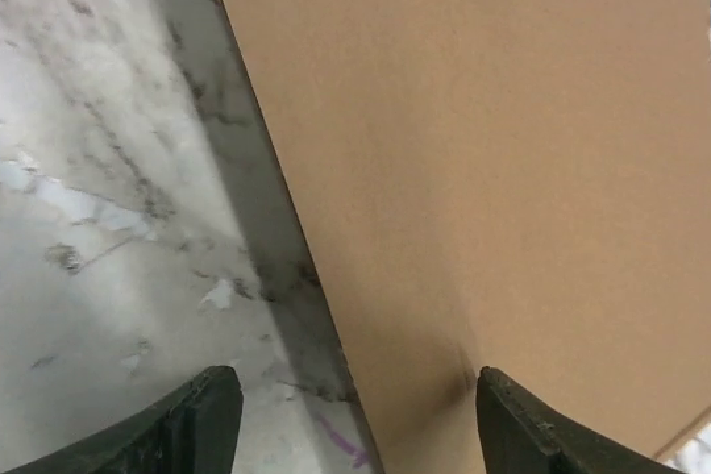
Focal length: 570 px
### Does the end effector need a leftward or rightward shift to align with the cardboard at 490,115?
To reach the cardboard at 490,115, the hand has to go right.

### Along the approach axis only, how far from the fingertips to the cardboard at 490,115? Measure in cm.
The fingertips would come level with the cardboard at 490,115 after a forward move of 5.5 cm.

